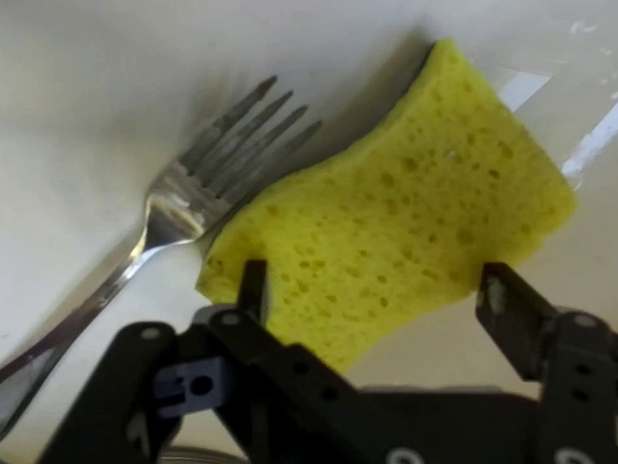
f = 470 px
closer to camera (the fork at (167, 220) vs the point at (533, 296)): point at (533, 296)
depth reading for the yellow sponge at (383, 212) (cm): 16
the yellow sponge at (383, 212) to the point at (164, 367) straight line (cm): 9
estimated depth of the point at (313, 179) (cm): 15
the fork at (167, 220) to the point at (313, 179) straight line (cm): 6
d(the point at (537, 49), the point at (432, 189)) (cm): 6
